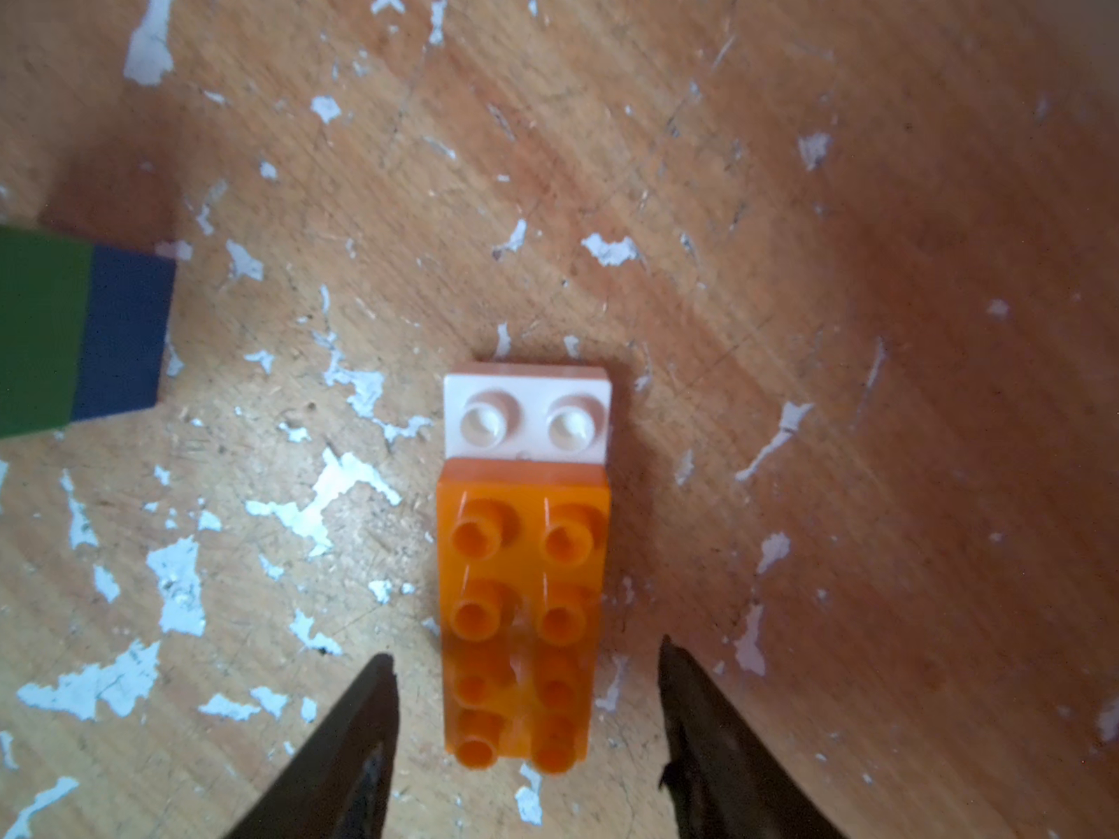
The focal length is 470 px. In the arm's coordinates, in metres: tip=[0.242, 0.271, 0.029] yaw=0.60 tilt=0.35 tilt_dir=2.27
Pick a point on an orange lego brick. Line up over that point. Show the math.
Orange lego brick: pixel (522, 517)
Spot straight below the gripper: (532, 676)
Gap right in the picture ≈ -0.002 m
Gap up in the picture ≈ 0.033 m
Picture right, in the arm's axes = (cos(yaw), sin(yaw)) = (cos(0.60), sin(0.60)) = (0.825, 0.565)
Picture up, in the arm's axes = (-sin(yaw), cos(yaw)) = (-0.565, 0.825)
Move = gap right · picture right + gap up · picture up = -0.002 · (0.825, 0.565) + 0.033 · (-0.565, 0.825) = (-0.020, 0.026) m
New position = tip + move = (0.242, 0.271) + (-0.020, 0.026) = (0.222, 0.297) m
Length of the move = √((-0.020)² + 0.026²) = 0.033 m
Lined up to begin with (within 0.02 m)? 0.033 ≥ 0.02, so no
